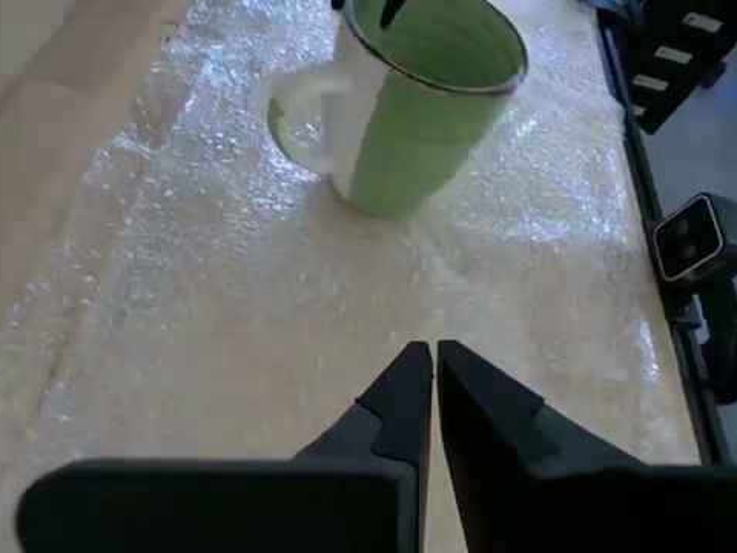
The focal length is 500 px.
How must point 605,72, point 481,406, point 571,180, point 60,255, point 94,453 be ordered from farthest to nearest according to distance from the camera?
point 605,72 > point 571,180 > point 60,255 > point 94,453 > point 481,406

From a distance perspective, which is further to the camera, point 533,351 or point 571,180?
point 571,180

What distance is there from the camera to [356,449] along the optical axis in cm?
6.2

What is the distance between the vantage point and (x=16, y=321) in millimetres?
219

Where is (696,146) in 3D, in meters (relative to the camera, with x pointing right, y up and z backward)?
(0.996, 0.394, -1.488)

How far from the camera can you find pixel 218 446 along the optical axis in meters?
0.208

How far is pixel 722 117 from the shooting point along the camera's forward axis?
1605 millimetres

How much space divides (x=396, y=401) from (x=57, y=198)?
24.9cm

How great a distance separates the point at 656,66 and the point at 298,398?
24.12 inches

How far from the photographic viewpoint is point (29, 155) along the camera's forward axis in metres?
0.265

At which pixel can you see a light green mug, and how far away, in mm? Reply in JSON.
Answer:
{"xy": [416, 99], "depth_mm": 201}

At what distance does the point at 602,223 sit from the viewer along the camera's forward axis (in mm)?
325

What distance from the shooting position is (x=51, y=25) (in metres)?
0.320

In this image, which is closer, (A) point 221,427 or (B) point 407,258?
(A) point 221,427

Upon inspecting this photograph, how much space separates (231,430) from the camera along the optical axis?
0.212 meters

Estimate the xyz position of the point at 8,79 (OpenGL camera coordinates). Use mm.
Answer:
(-209, 115, -290)

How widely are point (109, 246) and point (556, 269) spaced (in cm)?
24.6

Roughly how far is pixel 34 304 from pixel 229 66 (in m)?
0.196
